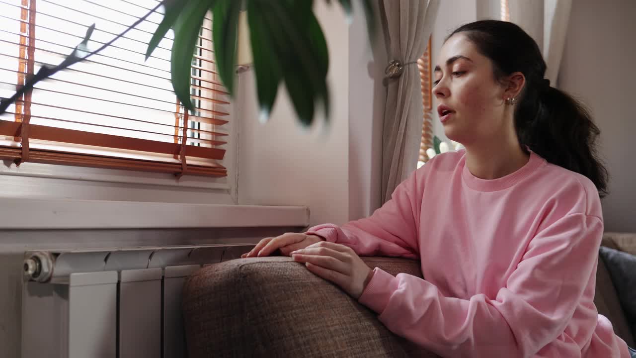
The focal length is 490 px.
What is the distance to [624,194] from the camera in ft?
8.00

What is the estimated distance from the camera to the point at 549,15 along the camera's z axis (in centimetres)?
231

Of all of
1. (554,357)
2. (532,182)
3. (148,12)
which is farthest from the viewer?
(532,182)

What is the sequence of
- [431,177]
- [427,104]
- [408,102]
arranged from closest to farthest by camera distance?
[431,177], [408,102], [427,104]

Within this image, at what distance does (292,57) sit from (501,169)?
3.36ft

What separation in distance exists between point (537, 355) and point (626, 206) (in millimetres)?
1920

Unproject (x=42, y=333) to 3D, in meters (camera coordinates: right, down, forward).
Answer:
(-0.53, 0.30, 0.95)

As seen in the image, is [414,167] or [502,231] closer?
[502,231]

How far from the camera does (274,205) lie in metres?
1.66

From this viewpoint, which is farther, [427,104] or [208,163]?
[427,104]

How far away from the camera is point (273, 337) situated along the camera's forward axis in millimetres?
719

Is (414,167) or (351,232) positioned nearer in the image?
(351,232)

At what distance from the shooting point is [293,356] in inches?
28.0

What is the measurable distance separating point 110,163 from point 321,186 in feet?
2.10

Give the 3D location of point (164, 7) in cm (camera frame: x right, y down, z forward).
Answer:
(-7, -8, 22)

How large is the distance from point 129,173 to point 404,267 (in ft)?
2.58

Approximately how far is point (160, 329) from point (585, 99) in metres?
2.32

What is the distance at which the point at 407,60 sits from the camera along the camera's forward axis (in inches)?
62.6

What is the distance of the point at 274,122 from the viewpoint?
1296 mm

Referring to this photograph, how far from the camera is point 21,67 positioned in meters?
0.78

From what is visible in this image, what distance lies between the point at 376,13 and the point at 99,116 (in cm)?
104

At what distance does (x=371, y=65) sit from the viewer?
1.59 metres

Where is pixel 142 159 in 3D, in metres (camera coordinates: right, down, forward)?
(-0.47, -0.05, 1.31)
